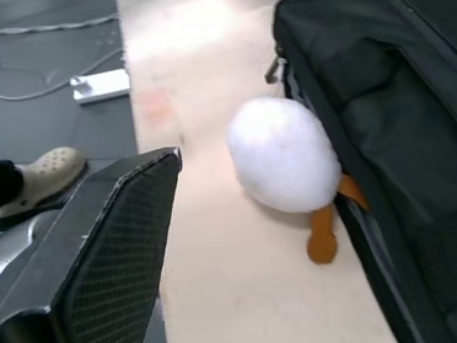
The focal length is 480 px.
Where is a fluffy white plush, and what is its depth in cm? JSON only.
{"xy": [286, 166], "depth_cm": 27.2}
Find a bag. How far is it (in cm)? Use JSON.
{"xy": [442, 65], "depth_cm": 30.0}
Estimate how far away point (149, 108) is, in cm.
34.2
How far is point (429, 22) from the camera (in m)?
0.330
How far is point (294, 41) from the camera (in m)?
0.331
